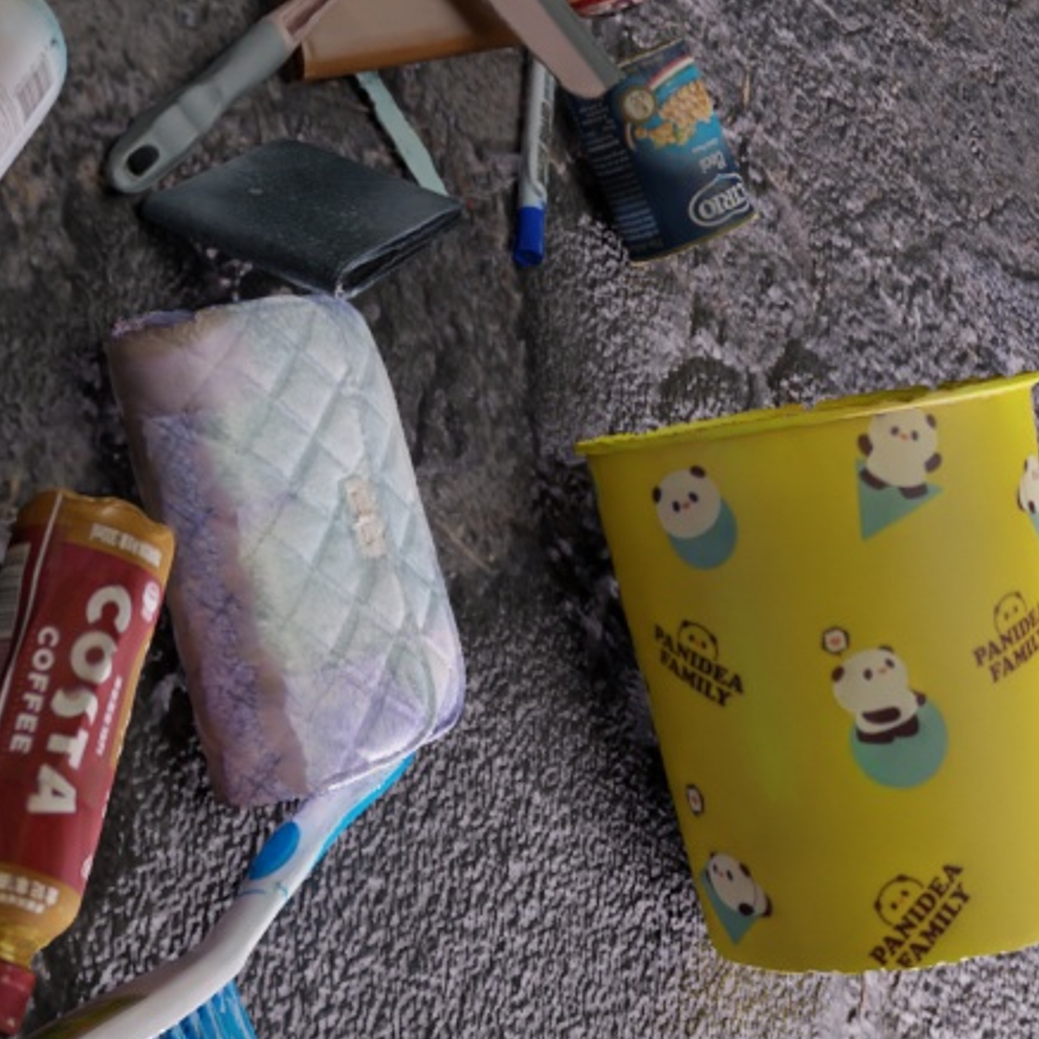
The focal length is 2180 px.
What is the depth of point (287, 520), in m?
0.832
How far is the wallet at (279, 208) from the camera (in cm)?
93.9
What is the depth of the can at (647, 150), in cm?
121.8
